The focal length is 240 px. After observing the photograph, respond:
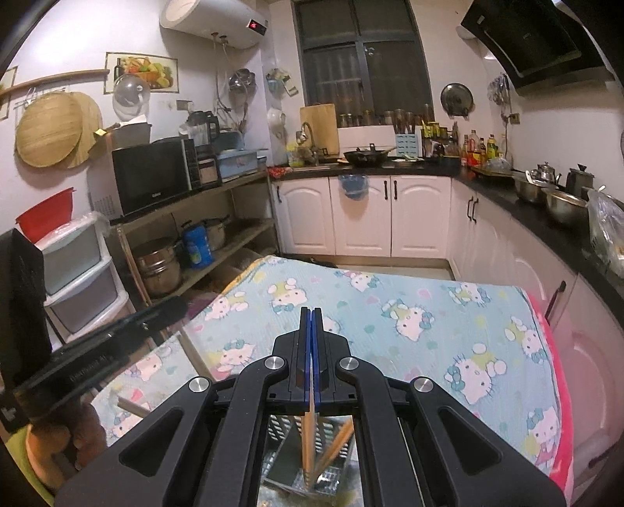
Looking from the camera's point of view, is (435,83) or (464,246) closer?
(464,246)

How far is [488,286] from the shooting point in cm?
47.1

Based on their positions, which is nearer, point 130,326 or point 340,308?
point 130,326

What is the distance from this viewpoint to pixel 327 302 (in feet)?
1.718

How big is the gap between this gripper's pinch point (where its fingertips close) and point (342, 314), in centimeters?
36.5

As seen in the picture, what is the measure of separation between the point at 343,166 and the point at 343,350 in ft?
5.504

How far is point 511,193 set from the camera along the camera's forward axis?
0.631 meters

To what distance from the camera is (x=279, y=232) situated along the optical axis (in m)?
1.810

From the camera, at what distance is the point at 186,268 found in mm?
1072

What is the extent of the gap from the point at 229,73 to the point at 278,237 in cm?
146.4

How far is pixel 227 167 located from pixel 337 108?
1.259 m

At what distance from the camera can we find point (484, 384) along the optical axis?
0.845 feet

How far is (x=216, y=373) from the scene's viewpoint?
1.185ft

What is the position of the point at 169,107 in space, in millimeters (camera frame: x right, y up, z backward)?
(-883, 937, -1104)

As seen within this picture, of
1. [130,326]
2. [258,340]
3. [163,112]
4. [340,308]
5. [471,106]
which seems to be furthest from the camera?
[471,106]

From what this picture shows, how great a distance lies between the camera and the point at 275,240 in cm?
179.8

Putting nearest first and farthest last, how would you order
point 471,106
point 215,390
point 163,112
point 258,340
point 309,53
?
point 215,390
point 258,340
point 163,112
point 471,106
point 309,53

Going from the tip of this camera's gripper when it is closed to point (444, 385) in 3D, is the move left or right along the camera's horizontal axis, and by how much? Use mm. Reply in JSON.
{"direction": "right", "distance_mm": 202}

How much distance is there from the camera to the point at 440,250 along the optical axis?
1500mm

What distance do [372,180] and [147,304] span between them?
1409 millimetres

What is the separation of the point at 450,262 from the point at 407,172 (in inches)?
25.85

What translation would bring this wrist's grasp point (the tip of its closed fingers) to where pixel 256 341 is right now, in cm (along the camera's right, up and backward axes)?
(-10.3, -12.6, -30.4)

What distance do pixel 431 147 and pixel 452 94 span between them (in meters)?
0.537

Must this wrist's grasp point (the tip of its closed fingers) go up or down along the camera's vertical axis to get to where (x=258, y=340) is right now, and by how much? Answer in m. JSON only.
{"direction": "down", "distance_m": 0.126}

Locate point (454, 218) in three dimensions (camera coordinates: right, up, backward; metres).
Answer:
(0.903, 0.236, -1.294)

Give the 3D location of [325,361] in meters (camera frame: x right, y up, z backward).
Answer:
(0.006, -0.038, -0.081)

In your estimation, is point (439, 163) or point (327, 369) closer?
point (327, 369)
